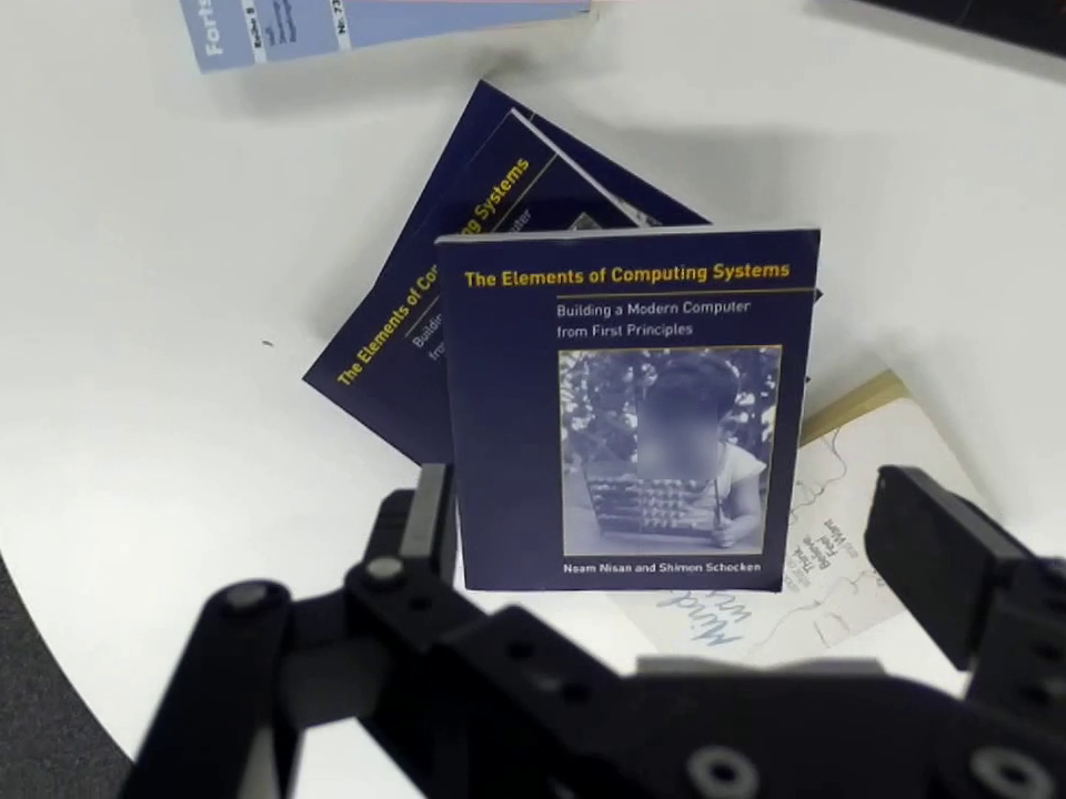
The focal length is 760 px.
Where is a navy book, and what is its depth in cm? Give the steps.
Location: (632, 331)
Edges: (451, 407), (801, 409)
Span in the image = sqrt((801 - 451)^2 + (409 - 407)^2) = 350 px
Physical span: about 19.9 cm
Distance = focal length * physical span / span in the image = 760 * 19.9 / 350 = 43.2 cm
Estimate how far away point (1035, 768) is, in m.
0.071
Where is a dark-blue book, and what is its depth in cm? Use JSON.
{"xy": [523, 179], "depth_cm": 40.8}
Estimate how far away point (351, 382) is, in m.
0.460
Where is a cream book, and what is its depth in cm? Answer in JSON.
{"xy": [755, 628], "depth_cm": 53.0}
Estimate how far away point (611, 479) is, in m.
0.455
